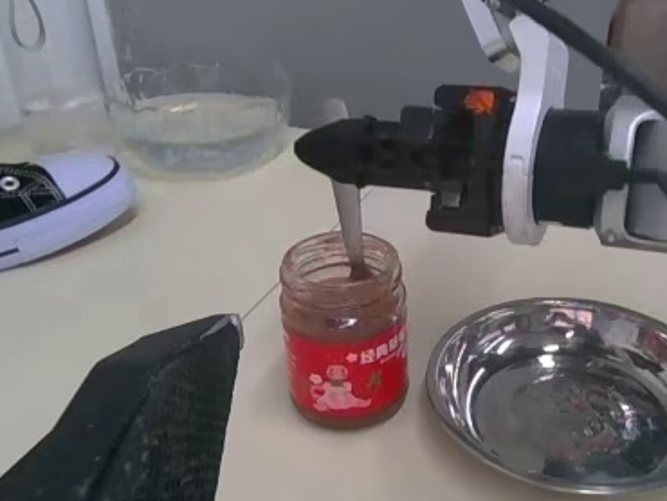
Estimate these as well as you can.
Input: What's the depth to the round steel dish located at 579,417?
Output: About 32.9 cm.
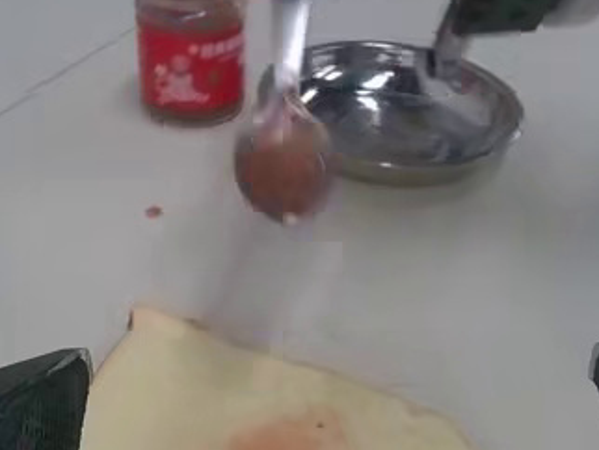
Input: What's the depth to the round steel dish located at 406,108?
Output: About 43.3 cm.
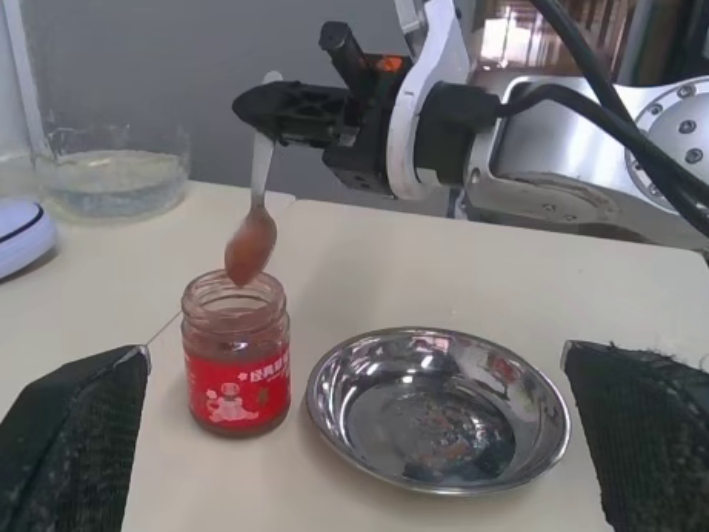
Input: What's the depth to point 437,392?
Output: About 37.0 cm.
